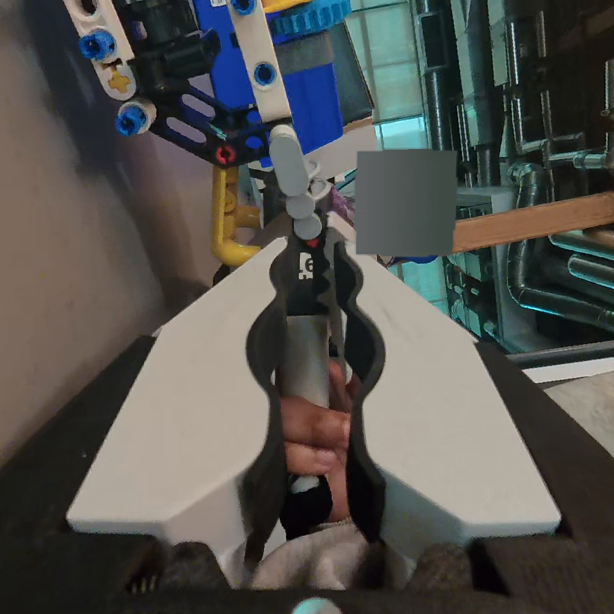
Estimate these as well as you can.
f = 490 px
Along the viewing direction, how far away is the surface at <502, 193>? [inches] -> 168.2 in.
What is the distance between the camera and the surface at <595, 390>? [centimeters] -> 30.0 cm.
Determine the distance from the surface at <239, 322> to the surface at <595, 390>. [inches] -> 11.1 in.
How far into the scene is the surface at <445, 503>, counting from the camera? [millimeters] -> 66 mm.
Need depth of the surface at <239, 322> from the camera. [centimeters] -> 10.0 cm.
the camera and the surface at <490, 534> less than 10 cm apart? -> Yes.
